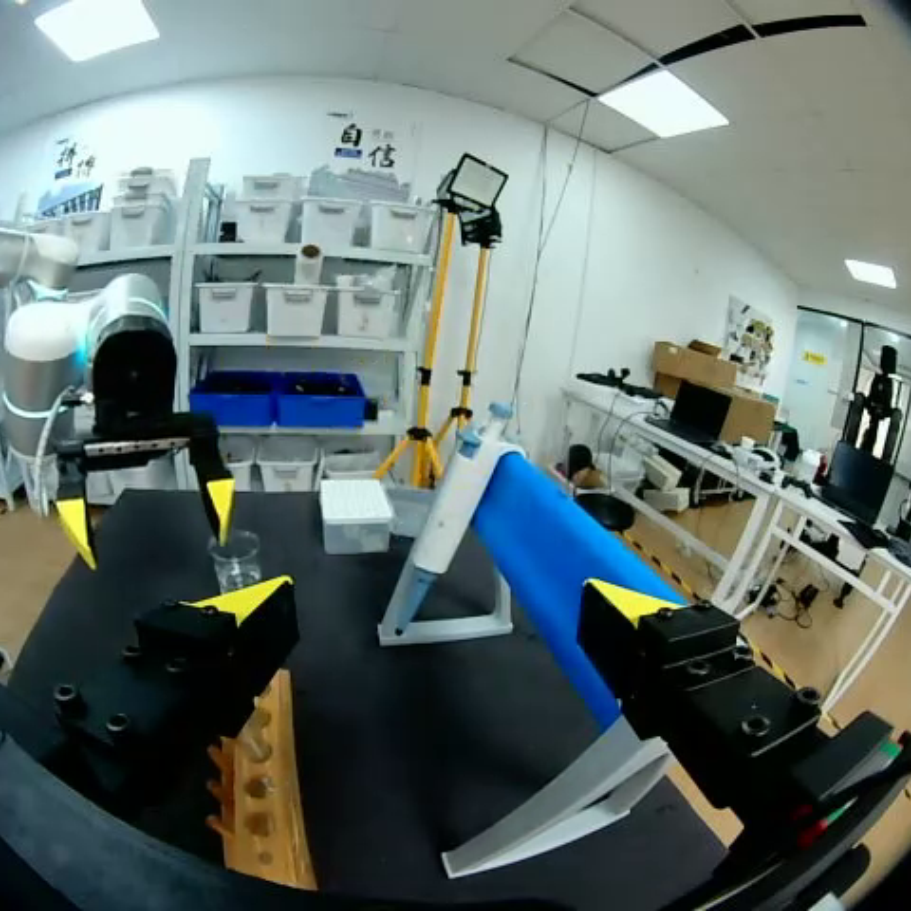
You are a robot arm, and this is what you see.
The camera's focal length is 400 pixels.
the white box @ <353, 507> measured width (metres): 0.102
